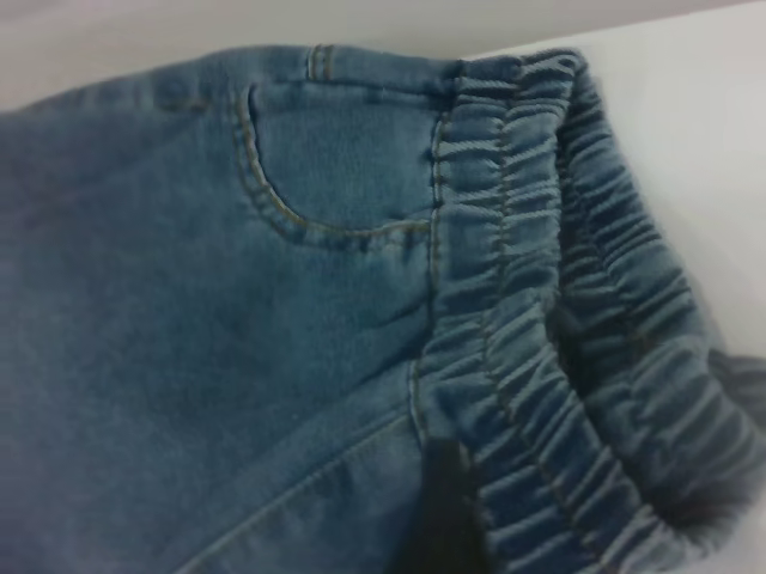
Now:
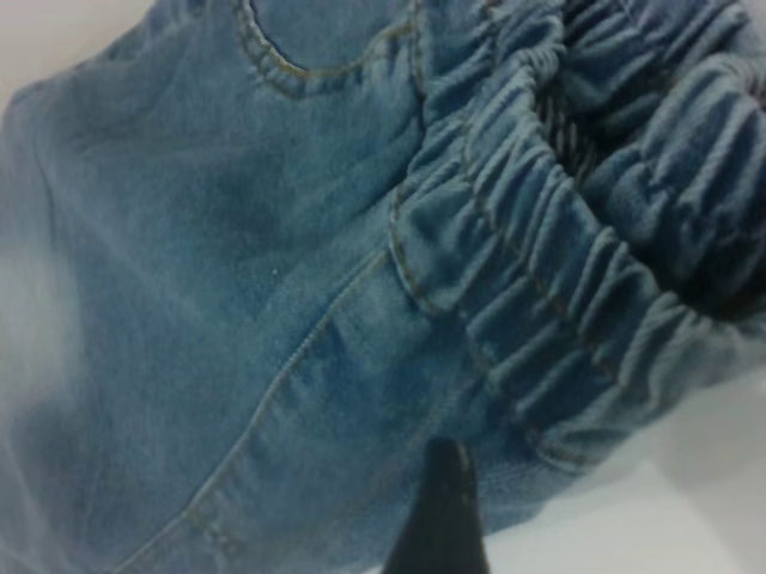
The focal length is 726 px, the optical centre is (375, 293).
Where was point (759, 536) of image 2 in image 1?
out of view
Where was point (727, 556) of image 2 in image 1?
out of view
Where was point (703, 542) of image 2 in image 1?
out of view
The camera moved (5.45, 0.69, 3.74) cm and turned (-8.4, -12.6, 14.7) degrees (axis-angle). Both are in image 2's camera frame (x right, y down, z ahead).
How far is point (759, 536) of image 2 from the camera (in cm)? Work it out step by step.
Match in image 1: out of view, so can't triangulate
Depth: about 18.5 cm
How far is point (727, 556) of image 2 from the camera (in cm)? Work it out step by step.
Match in image 1: out of view, so can't triangulate
Depth: about 19.0 cm
